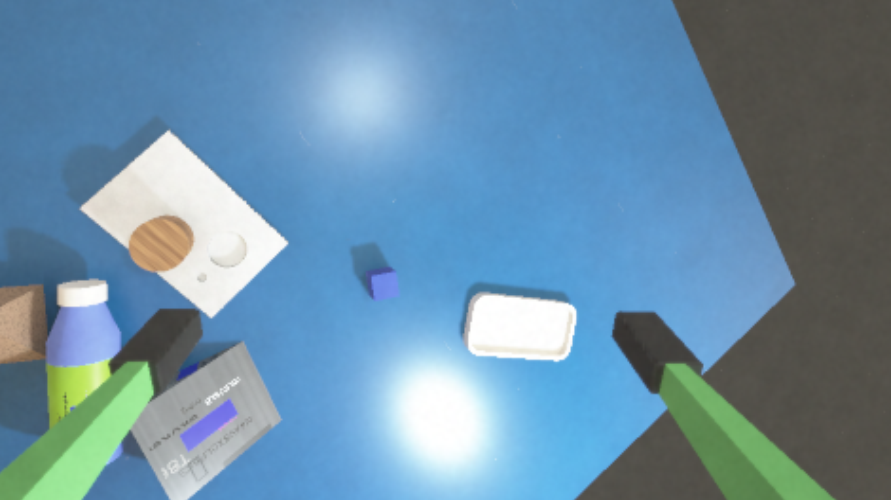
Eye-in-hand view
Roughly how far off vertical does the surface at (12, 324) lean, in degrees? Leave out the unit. 0
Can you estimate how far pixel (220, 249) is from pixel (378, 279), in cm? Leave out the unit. 13.6
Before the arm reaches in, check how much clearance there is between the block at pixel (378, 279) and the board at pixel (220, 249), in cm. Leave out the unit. 7.6
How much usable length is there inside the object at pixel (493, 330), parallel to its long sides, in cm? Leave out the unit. 11.3
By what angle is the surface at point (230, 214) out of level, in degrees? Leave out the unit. 0
